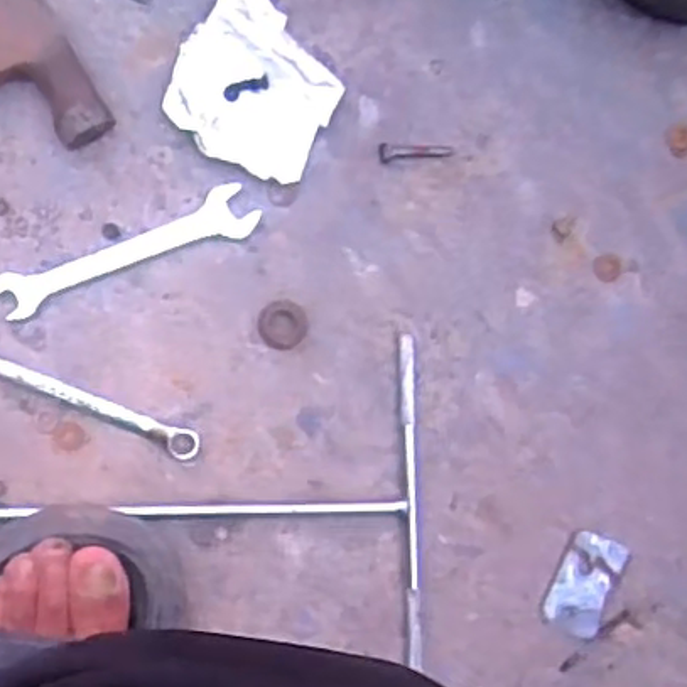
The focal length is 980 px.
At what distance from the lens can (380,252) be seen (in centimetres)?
52.8

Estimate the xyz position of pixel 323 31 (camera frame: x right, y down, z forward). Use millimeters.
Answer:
(-11, -165, 528)

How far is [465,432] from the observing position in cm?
52.5

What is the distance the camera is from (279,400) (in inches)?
20.70

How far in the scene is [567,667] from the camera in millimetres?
527

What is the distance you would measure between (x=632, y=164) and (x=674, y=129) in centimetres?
3.0

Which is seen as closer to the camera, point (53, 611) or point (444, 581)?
point (53, 611)

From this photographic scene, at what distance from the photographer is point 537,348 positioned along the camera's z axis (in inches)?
20.94

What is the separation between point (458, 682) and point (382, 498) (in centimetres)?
10.6

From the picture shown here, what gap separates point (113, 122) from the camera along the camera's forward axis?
51.7 cm

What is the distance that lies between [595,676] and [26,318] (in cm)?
35.9

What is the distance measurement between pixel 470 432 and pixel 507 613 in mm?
99

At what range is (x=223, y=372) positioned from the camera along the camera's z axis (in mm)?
524

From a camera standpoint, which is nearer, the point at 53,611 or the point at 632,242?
the point at 53,611

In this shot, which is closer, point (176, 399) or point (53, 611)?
point (53, 611)

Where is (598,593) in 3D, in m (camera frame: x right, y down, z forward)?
(0.136, 0.134, 0.526)

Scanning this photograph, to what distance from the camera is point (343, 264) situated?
52.7 cm

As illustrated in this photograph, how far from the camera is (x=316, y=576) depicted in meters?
0.521

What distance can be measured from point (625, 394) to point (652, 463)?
4.0 cm

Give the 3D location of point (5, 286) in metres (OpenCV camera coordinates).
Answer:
(-0.175, -0.030, 0.507)

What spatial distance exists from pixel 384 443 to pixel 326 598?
8.8 centimetres
